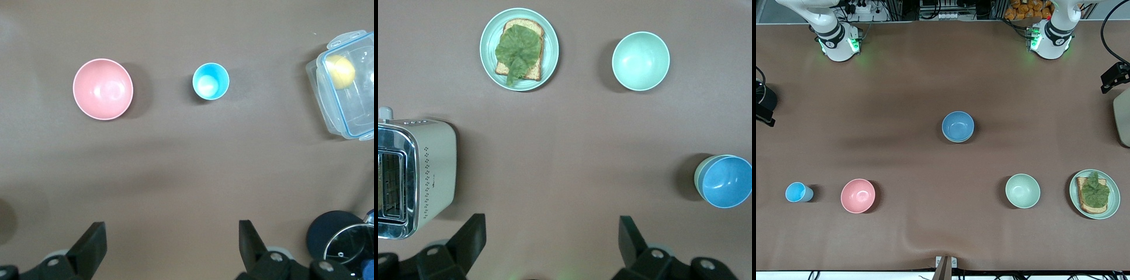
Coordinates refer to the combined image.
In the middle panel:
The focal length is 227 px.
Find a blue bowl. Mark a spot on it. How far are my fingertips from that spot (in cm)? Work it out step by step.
Where the fingertips would meet: pixel (552, 227), depth ≈ 16.4 cm
Blue bowl: pixel (728, 181), depth ≈ 59.5 cm
Ahead = object depth - fingertip depth = 59.5 - 16.4 = 43.1 cm
Right of the fingertips ≈ 43.9 cm
Down from the fingertips ≈ 4.2 cm
Straight-line distance = √(ahead² + right² + down²) = √(43.1² + 43.9² + 4.2²) = 61.7 cm
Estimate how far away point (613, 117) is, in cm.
60.3
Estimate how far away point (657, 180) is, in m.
0.63
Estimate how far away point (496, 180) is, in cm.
64.3
